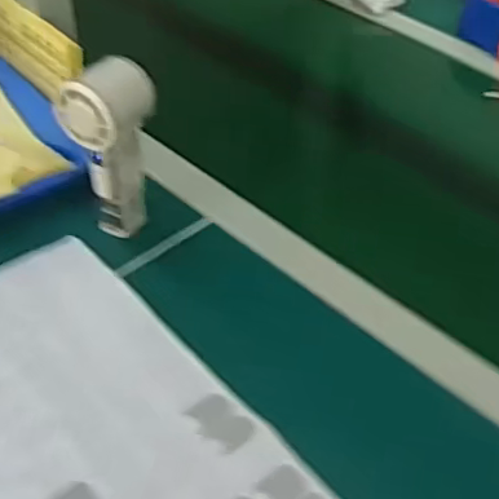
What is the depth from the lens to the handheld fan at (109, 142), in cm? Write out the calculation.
Edges: (84, 69), (144, 224)
Real span across the line of sight ≈ 13.8 cm
Span in the image = √((144 - 84)² + (224 - 69)²) = 166 px
Focal length ≈ 740 px
Distance = focal length × real span / span in the image = 740 × 13.8 / 166 = 61.5 cm
